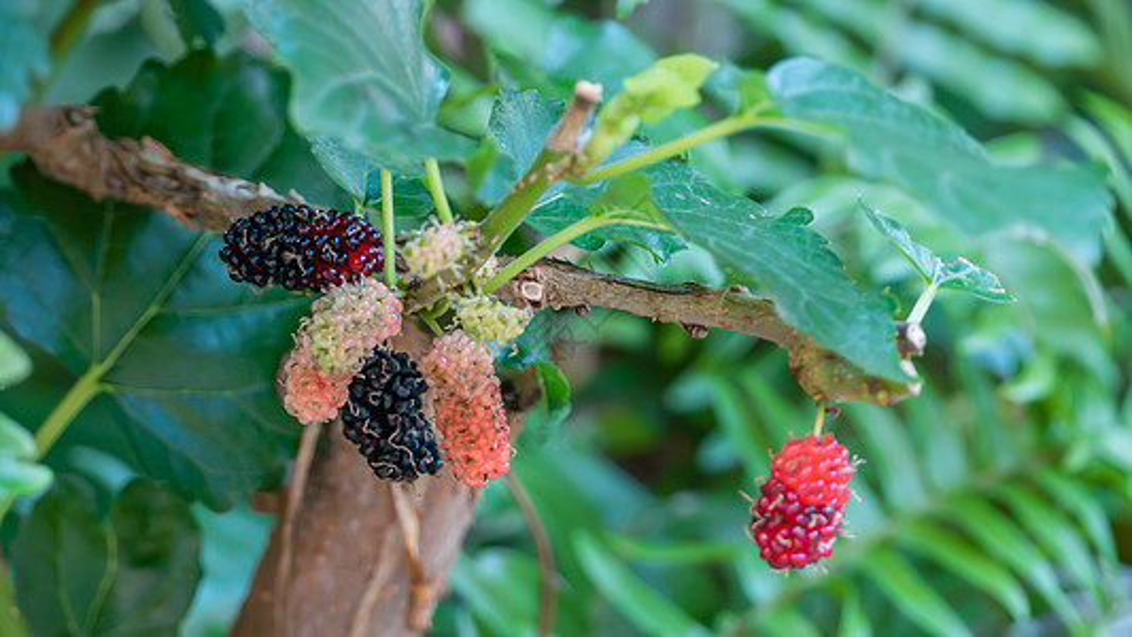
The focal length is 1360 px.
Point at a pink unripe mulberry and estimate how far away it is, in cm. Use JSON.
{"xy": [468, 408], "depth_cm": 21.2}
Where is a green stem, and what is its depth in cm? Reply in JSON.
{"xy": [697, 141], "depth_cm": 18.9}
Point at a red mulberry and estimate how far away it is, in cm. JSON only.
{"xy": [300, 249], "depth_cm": 21.4}
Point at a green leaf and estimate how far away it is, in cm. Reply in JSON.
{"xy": [946, 162], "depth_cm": 17.9}
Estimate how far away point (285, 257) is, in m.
0.21
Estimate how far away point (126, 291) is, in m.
0.28
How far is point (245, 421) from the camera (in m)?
0.28
